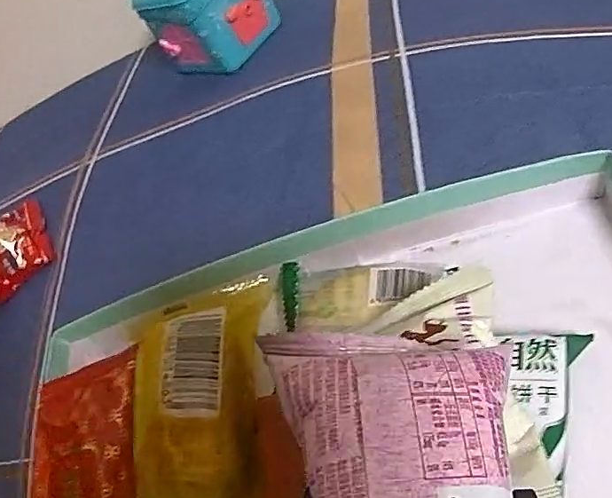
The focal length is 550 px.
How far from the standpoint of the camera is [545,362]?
170 millimetres

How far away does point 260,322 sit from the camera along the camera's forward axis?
8.69 inches

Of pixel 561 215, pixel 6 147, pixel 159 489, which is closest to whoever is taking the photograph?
pixel 159 489

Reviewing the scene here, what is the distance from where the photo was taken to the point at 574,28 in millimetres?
303

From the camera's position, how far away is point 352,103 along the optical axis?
1.049 ft

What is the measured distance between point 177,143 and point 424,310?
9.59 inches

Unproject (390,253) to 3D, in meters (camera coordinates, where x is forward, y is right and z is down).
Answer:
(0.247, 0.038, 0.002)

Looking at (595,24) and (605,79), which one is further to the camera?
(595,24)

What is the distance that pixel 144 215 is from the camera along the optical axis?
33.4cm

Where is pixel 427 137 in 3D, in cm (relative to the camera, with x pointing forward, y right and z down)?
(28.5, 6.2, -6.1)

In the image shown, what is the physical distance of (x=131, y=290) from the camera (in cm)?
30.2

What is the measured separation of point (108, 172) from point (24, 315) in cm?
11.5

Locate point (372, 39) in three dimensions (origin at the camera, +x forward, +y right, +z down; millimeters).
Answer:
(355, 40, -145)

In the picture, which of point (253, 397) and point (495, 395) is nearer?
point (495, 395)

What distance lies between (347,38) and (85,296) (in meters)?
0.241

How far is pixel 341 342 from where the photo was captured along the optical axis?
0.130 m

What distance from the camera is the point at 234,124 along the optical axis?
35.1cm

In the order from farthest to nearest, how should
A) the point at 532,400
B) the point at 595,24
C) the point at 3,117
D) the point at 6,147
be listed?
the point at 3,117
the point at 6,147
the point at 595,24
the point at 532,400

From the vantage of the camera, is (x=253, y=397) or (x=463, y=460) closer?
(x=463, y=460)

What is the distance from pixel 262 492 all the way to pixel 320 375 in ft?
0.306

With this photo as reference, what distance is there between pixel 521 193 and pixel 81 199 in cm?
29.9

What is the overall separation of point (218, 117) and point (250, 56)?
0.073 metres

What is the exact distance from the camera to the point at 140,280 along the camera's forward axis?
0.304 metres
